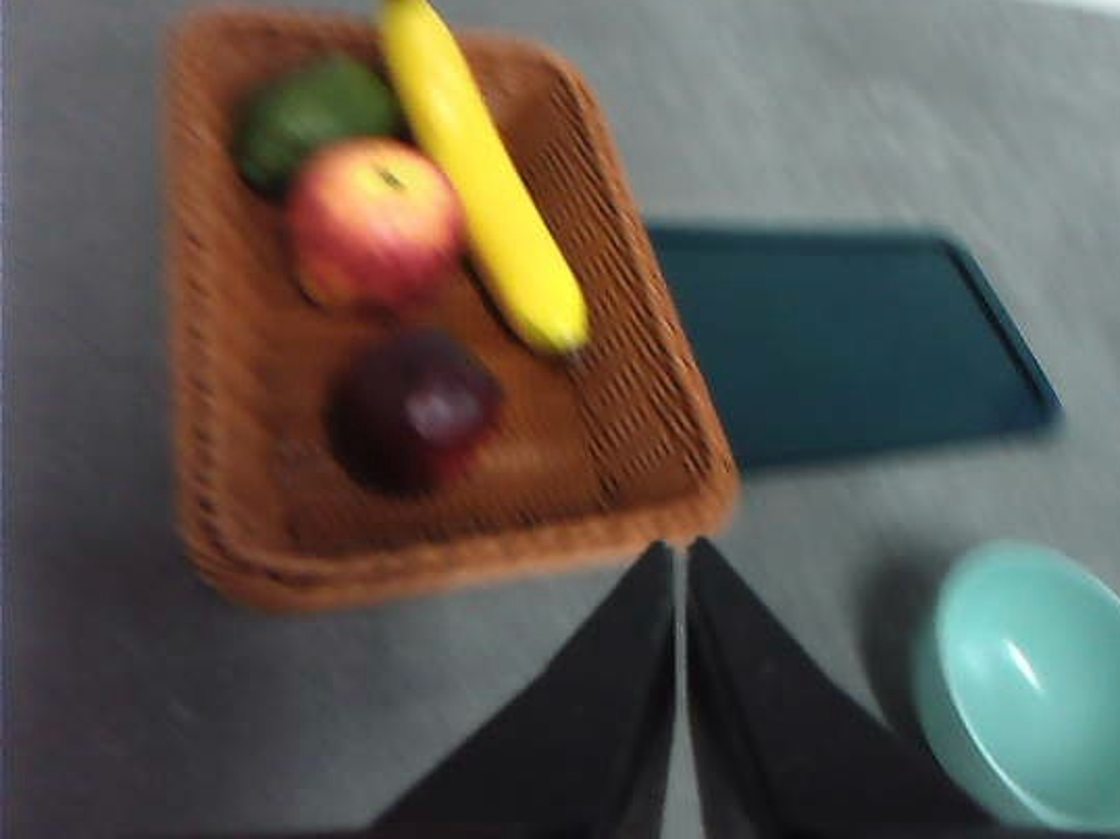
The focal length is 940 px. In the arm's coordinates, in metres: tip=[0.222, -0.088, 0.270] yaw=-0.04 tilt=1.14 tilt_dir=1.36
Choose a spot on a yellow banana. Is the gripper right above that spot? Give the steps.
Yellow banana: pixel (473, 165)
Spot straight below the gripper: below the picture
Error right in the picture ≈ -0.040 m
Error up in the picture ≈ 0.295 m
Picture right, in the arm's axes = (cos(yaw), sin(yaw)) = (cos(-0.04), sin(-0.04)) = (0.999, -0.040)
Picture up, in the arm's axes = (-sin(yaw), cos(yaw)) = (0.040, 0.999)
Move = error right · picture right + error up · picture up = -0.040 · (0.999, -0.040) + 0.295 · (0.040, 0.999) = (-0.028, 0.296) m
Target = tip + move = (0.222, -0.088) + (-0.028, 0.296) = (0.194, 0.208) m
Distance to move = √((-0.028)² + 0.296²) = 0.297 m
Lined up (within 0.02 m)? 0.297 ≥ 0.02, so no
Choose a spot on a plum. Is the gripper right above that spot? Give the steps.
Plum: pixel (415, 407)
Spot straight below the gripper: below the picture
Error right in the picture ≈ -0.039 m
Error up in the picture ≈ 0.152 m
Picture right, in the arm's axes = (cos(yaw), sin(yaw)) = (cos(-0.04), sin(-0.04)) = (0.999, -0.040)
Picture up, in the arm's axes = (-sin(yaw), cos(yaw)) = (0.040, 0.999)
Move = error right · picture right + error up · picture up = -0.039 · (0.999, -0.040) + 0.152 · (0.040, 0.999) = (-0.033, 0.153) m
Target = tip + move = (0.222, -0.088) + (-0.033, 0.153) = (0.189, 0.065) m
Distance to move = √((-0.033)² + 0.153²) = 0.157 m
Lined up (within 0.02 m)? 0.157 ≥ 0.02, so no
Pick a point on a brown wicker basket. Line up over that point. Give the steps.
Brown wicker basket: pixel (240, 538)
Spot straight below the gripper: below the picture
Error right in the picture ≈ -0.080 m
Error up in the picture ≈ 0.093 m
Picture right, in the arm's axes = (cos(yaw), sin(yaw)) = (cos(-0.04), sin(-0.04)) = (0.999, -0.040)
Picture up, in the arm's axes = (-sin(yaw), cos(yaw)) = (0.040, 0.999)
Move = error right · picture right + error up · picture up = -0.080 · (0.999, -0.040) + 0.093 · (0.040, 0.999) = (-0.076, 0.096) m
Target = tip + move = (0.222, -0.088) + (-0.076, 0.096) = (0.146, 0.008) m
Distance to move = √((-0.076)² + 0.096²) = 0.122 m
Lined up before the move (within 0.02 m)? 0.122 ≥ 0.02, so no
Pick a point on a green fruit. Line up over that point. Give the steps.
Green fruit: pixel (313, 113)
Spot straight below the gripper: below the picture
Error right in the picture ≈ -0.110 m
Error up in the picture ≈ 0.291 m
Picture right, in the arm's axes = (cos(yaw), sin(yaw)) = (cos(-0.04), sin(-0.04)) = (0.999, -0.040)
Picture up, in the arm's axes = (-sin(yaw), cos(yaw)) = (0.040, 0.999)
Move = error right · picture right + error up · picture up = -0.110 · (0.999, -0.040) + 0.291 · (0.040, 0.999) = (-0.098, 0.295) m
Target = tip + move = (0.222, -0.088) + (-0.098, 0.295) = (0.124, 0.207) m
Distance to move = √((-0.098)² + 0.295²) = 0.311 m
Lined up before the move (within 0.02 m)? 0.311 ≥ 0.02, so no
